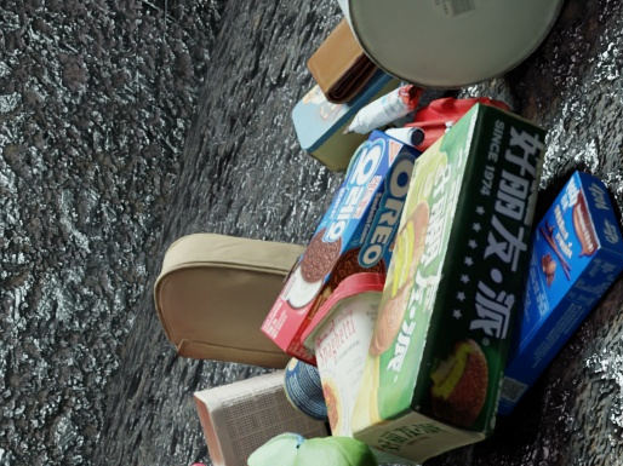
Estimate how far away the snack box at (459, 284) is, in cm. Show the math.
Edges: (498, 107), (412, 462)
Actual span ≈ 26.2 cm
Span in pixels = √((498 - 412)² + (462 - 107)²) = 365 px
Focal length ≈ 1110 px
Distance from the camera = focal length · actual span / span in pixels = 1110 · 26.2 / 365 = 79.7 cm
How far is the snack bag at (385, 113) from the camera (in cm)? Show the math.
Edges: (348, 131), (422, 89)
Actual span ≈ 8.5 cm
Span in pixels = √((422 - 348)² + (131 - 89)²) = 85 px
Distance from the camera = focal length · actual span / span in pixels = 1110 · 8.5 / 85 = 111.0 cm
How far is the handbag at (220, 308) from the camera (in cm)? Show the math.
Edges: (155, 281), (277, 296)
Actual span ≈ 13.2 cm
Span in pixels = √((277 - 155)² + (296 - 281)²) = 123 px
Distance from the camera = focal length · actual span / span in pixels = 1110 · 13.2 / 123 = 119.1 cm
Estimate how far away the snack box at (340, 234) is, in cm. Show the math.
Edges: (407, 142), (290, 357)
Actual span ≈ 21.1 cm
Span in pixels = √((407 - 290)² + (357 - 142)²) = 245 px
Distance from the camera = focal length · actual span / span in pixels = 1110 · 21.1 / 245 = 95.6 cm
